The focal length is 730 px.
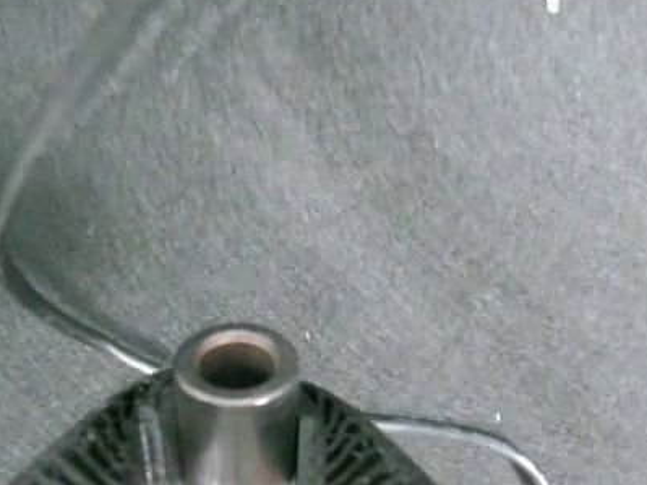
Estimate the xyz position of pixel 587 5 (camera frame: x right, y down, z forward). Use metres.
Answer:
(0.053, -0.047, 0.155)

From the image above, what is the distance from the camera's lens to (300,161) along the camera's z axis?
0.17 metres

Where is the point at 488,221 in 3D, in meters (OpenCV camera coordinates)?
(0.039, -0.005, 0.176)

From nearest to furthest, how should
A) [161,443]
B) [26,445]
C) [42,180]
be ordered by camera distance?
[161,443] < [42,180] < [26,445]

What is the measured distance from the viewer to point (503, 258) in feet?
0.59

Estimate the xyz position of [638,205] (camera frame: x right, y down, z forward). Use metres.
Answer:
(0.072, -0.008, 0.176)

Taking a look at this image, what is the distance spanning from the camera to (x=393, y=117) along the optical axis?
0.16m

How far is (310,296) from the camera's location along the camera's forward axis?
183mm

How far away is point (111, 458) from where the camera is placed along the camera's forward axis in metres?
0.10

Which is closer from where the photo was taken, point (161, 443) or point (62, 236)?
point (161, 443)

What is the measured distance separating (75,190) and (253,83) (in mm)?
48

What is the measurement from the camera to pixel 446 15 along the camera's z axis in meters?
0.15

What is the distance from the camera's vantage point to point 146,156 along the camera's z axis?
16.5 centimetres

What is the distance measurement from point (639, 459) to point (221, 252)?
0.13m

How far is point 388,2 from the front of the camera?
15.3 cm

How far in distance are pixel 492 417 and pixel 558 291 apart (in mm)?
42

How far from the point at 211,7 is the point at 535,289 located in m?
0.10

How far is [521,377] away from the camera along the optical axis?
0.20m

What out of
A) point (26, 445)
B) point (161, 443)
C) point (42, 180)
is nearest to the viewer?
point (161, 443)

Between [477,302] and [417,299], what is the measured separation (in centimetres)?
1.5

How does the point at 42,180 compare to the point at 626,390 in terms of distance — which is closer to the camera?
the point at 42,180

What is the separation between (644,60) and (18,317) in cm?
15.6
